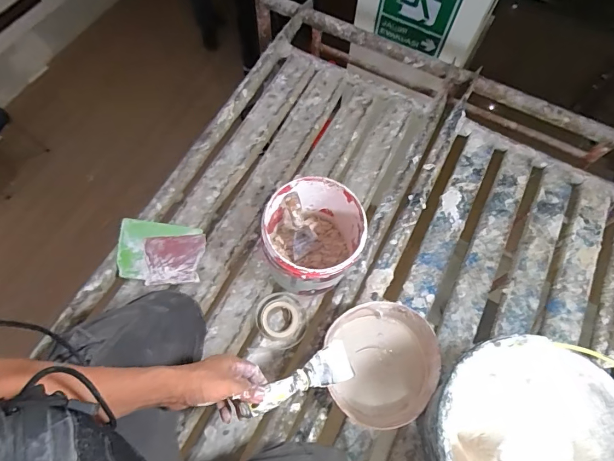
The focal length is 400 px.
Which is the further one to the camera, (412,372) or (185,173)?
(185,173)

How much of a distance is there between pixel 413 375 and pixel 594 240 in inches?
20.83

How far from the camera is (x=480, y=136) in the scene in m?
0.959

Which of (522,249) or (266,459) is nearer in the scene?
(266,459)

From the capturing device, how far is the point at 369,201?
903mm

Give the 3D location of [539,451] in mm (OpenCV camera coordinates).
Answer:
(360, 342, 607)

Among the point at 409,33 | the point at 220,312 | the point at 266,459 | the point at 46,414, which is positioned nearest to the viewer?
the point at 46,414

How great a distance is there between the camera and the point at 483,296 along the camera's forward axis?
804 millimetres

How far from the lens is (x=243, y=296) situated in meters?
0.806

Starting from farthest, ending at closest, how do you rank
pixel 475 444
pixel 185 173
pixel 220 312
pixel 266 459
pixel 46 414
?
1. pixel 185 173
2. pixel 220 312
3. pixel 475 444
4. pixel 266 459
5. pixel 46 414

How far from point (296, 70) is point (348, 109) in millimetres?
182

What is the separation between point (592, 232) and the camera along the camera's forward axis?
875 millimetres

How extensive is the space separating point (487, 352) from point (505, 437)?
7.76 inches

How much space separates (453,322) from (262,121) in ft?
2.061

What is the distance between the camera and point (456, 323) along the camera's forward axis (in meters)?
0.775

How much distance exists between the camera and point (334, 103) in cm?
100.4

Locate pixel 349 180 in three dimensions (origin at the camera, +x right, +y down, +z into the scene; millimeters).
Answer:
(101, -118, 932)

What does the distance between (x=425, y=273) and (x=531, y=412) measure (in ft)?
0.994

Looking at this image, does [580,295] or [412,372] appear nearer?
[412,372]

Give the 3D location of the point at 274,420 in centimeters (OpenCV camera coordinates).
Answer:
(-5.9, 34.3, 71.1)

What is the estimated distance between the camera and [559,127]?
3.344 feet

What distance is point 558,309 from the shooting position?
2.625ft

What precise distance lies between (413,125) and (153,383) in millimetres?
810
